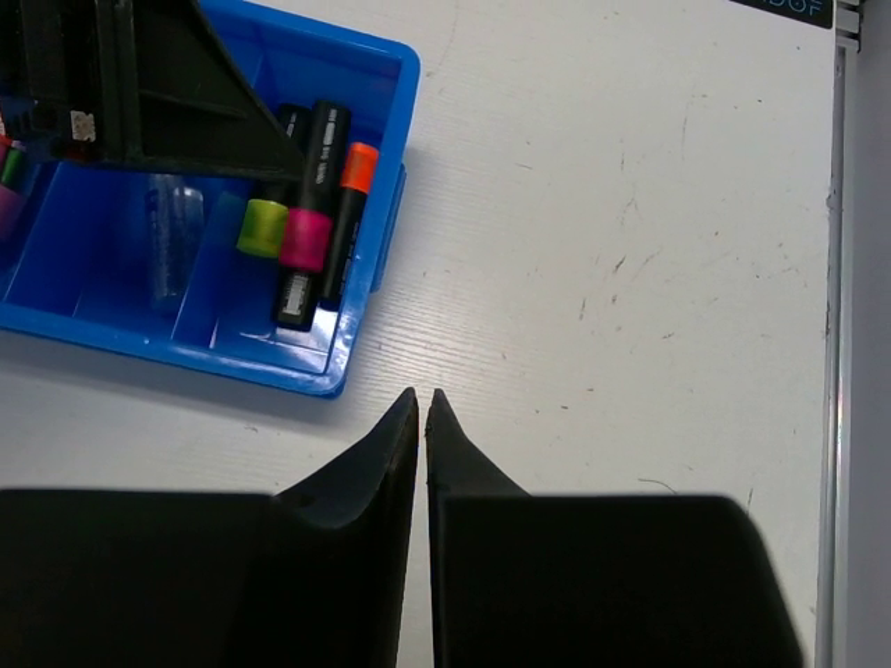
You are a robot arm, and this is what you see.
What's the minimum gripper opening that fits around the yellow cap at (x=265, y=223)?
2.3 cm
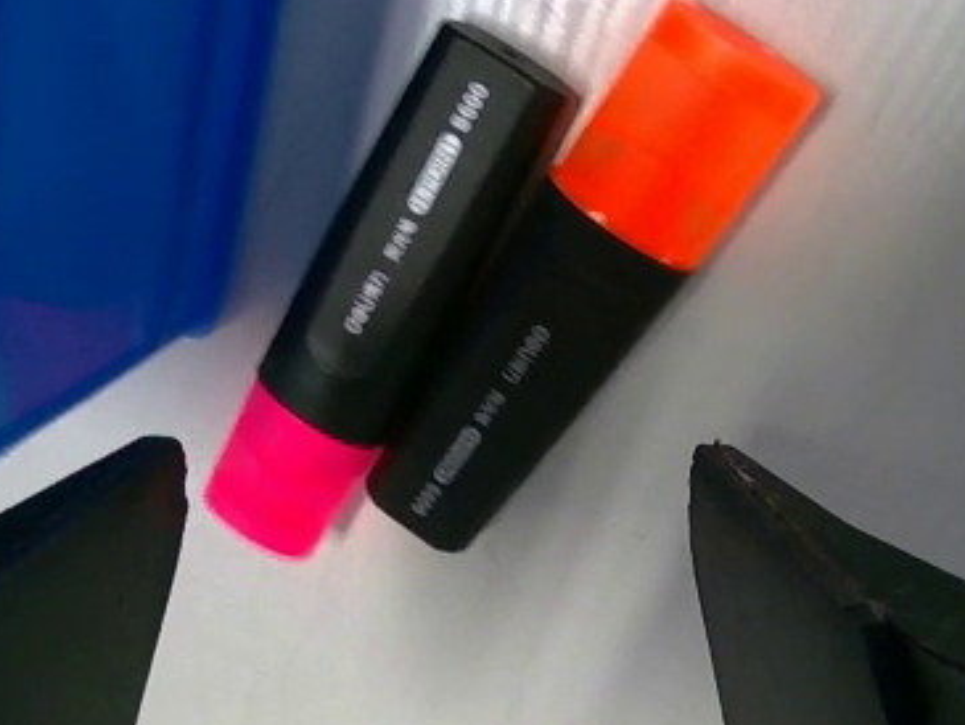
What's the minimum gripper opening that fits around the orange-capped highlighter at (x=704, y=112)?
2.6 cm
